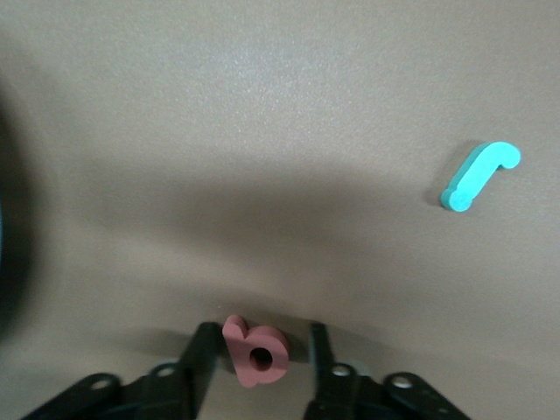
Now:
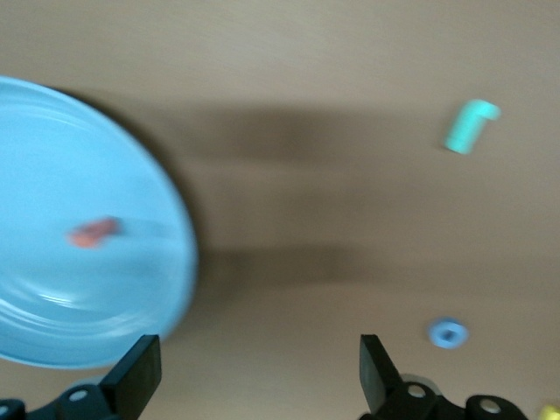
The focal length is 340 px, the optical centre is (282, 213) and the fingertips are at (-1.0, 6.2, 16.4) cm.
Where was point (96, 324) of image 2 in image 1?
out of view
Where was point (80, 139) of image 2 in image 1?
out of view
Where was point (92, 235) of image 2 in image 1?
out of view
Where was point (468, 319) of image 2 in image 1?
out of view
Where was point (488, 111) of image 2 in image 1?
[505, 155]
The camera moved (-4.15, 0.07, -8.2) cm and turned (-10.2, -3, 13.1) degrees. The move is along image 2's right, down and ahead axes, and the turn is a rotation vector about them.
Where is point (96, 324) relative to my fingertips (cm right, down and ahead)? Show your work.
Same point in image 1: out of view, so can't triangulate
Depth ~ 25.1 cm
Right of the camera ~ -13.9 cm
Down from the camera ~ 8.2 cm
From the fingertips = (right, down, depth) - fingertips = (-13.9, 8.2, 25.1) - (-1.0, 6.2, 16.4) = (-12.9, 2.0, 8.7) cm
Would closing now pinch that exact spot? no
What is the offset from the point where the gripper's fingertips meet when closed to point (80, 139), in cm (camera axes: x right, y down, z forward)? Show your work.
Same point in image 1: out of view, so can't triangulate
Depth ~ 20.4 cm
Right of the camera = (x - centre x) * depth / focal length = (80 - 282) * 20.4 / 340 = -12.1 cm
Down from the camera = (y - centre y) * depth / focal length = (139 - 213) * 20.4 / 340 = -4.4 cm
From the fingertips = (right, down, depth) - fingertips = (-12.1, -4.4, 20.4) - (-1.0, 6.2, 16.4) = (-11.1, -10.6, 4.0) cm
Would closing now pinch that exact spot? no
